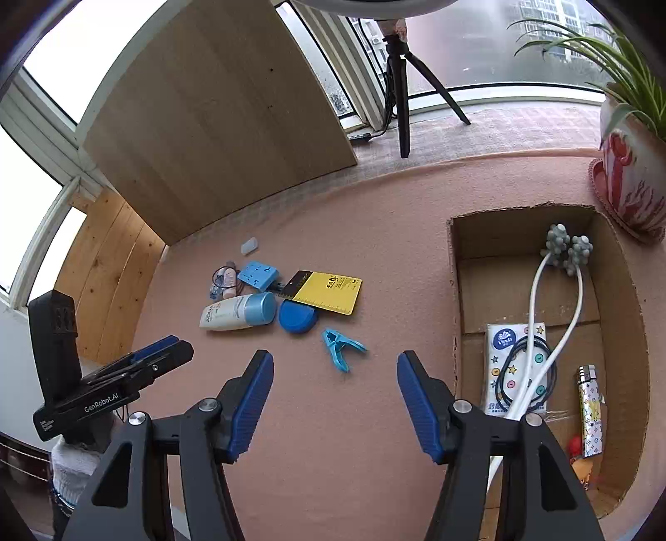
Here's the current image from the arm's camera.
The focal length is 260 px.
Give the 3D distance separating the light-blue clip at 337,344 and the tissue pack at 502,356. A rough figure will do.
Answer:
154 mm
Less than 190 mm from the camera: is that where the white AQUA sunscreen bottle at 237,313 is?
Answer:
no
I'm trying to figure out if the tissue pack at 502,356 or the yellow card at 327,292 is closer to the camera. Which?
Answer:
the tissue pack
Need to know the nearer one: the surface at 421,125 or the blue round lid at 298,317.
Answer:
the blue round lid at 298,317
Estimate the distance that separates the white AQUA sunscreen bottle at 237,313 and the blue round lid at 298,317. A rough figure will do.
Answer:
87 mm
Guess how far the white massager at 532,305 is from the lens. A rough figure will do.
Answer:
161 mm
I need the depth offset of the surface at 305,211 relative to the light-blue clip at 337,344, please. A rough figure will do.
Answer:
125 mm
